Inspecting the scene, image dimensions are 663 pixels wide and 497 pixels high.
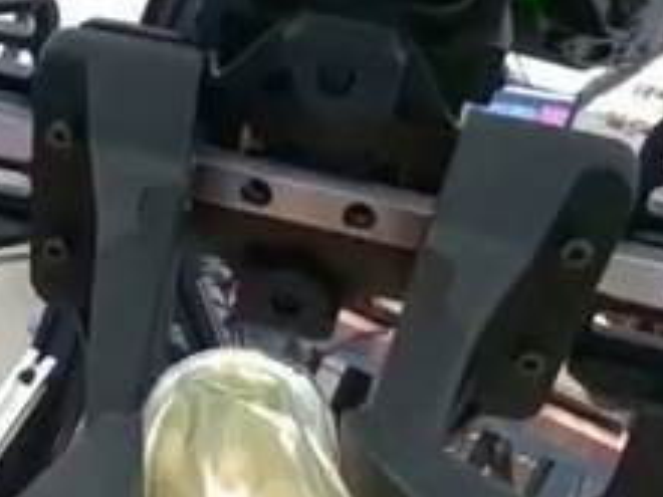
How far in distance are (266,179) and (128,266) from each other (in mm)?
51

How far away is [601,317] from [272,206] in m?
0.071

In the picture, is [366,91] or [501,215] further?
[366,91]

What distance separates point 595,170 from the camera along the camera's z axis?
0.176 m

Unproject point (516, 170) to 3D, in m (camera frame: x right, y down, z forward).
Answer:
(0.030, -0.013, 0.175)

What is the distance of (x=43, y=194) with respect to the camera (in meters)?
0.187

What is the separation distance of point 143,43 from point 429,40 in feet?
0.195

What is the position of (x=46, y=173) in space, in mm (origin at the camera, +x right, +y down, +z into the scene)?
(-55, -15, 185)

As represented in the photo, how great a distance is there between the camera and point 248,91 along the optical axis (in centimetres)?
19.6

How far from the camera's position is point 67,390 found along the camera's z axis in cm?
61.7

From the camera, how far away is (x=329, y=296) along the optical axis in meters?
0.209

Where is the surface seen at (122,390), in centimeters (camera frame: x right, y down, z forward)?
(-3.0, 2.0, 13.6)

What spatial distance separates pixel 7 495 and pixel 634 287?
507mm

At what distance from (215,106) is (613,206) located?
3.00 inches

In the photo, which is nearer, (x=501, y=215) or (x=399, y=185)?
(x=501, y=215)

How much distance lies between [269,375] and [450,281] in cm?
5.5

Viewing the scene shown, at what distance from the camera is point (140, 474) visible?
0.089 metres

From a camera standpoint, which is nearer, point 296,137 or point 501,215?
point 501,215

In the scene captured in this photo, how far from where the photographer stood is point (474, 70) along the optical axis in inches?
8.00

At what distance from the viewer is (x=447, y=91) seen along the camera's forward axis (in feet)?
0.666

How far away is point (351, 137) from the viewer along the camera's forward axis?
198 mm
